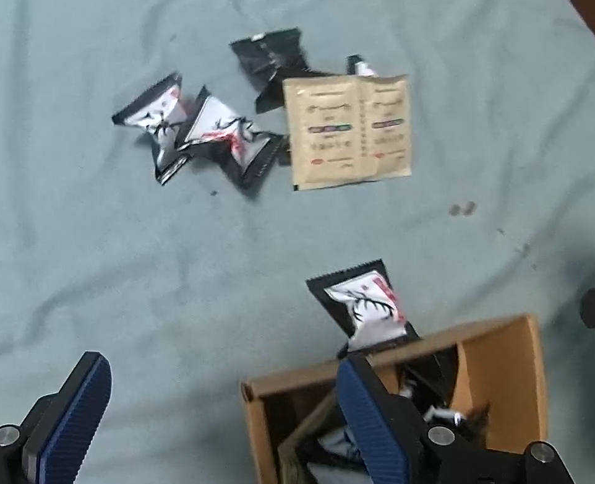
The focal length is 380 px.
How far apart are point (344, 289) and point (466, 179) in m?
0.14

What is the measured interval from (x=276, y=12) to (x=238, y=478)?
1.197 ft

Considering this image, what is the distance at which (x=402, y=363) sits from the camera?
227mm

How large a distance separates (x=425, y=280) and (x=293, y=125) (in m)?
0.14

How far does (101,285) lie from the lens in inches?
8.76

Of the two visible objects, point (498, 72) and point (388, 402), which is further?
point (498, 72)

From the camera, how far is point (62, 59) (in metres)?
0.25

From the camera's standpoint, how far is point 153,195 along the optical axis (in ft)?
0.79

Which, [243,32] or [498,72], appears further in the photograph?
[498,72]

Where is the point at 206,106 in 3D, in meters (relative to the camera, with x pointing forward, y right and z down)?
(0.235, -0.058, -0.090)

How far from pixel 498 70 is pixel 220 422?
1.301 feet

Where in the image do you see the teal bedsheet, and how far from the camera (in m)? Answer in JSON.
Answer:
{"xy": [44, 144], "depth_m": 0.235}

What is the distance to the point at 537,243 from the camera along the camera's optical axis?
0.28 m

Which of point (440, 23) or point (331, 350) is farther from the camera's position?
point (440, 23)

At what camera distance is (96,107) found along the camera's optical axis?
0.25 meters

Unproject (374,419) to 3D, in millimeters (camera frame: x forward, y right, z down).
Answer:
(85, 20, 43)

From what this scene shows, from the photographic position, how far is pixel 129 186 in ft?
0.79

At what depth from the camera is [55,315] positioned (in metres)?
0.21
